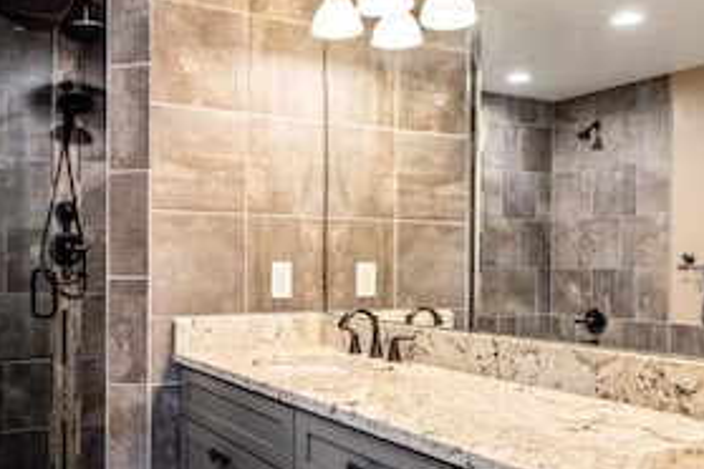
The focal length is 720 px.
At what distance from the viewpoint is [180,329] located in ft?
7.61

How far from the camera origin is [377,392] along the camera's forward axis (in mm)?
1741

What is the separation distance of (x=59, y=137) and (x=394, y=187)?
1842 millimetres

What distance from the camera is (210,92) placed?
2.43m

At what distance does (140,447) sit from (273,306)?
2.19 feet

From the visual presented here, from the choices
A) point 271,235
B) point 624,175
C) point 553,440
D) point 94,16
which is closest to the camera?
point 553,440

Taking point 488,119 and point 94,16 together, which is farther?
point 94,16

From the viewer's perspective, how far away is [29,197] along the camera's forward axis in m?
3.34

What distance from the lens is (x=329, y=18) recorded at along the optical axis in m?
2.39

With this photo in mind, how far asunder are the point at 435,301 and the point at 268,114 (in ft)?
2.88

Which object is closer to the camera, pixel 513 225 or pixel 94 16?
pixel 513 225

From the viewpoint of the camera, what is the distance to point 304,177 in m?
2.63

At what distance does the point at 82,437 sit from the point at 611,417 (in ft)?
8.96

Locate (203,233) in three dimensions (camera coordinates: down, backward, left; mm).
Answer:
(-2, -2404, 517)

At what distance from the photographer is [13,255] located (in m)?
3.26

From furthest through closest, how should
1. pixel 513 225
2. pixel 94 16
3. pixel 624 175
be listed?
pixel 94 16 → pixel 513 225 → pixel 624 175

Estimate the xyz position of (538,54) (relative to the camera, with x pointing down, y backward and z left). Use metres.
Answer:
(-0.47, -1.97, -0.47)

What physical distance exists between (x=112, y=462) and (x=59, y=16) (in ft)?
6.73

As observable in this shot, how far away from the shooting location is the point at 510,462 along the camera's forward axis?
3.67 ft

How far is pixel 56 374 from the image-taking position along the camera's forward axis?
338cm

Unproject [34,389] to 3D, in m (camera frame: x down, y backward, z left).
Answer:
(0.75, -3.29, 1.54)

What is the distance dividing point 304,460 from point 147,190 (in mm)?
1101

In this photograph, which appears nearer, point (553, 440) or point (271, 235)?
point (553, 440)
